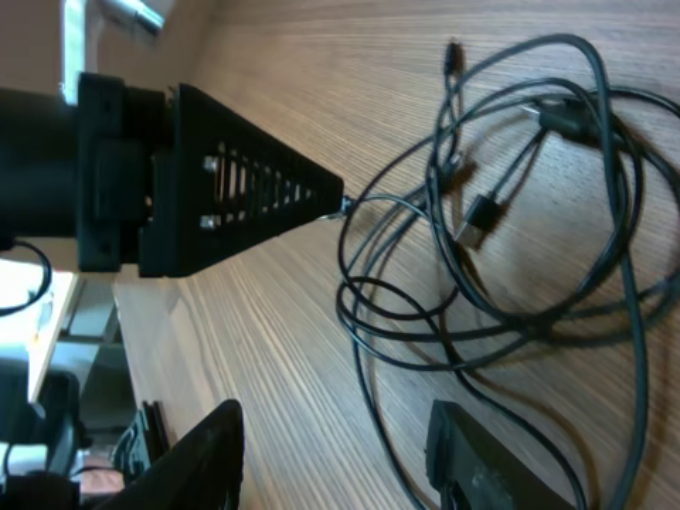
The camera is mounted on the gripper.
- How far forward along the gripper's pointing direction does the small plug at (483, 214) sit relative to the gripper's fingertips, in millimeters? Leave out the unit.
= 163
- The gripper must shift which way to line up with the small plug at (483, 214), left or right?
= right
